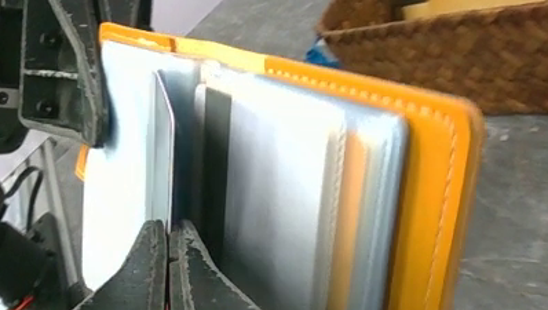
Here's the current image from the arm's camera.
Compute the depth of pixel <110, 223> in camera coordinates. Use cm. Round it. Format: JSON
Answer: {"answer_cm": 20}
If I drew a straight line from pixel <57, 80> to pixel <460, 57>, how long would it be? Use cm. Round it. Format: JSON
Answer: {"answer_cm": 22}
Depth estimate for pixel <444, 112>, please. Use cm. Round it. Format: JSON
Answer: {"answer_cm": 11}
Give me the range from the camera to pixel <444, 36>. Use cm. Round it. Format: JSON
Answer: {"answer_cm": 34}
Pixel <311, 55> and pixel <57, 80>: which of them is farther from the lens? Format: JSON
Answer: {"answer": "pixel <311, 55>"}
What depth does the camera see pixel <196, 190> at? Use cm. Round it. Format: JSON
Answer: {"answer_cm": 15}
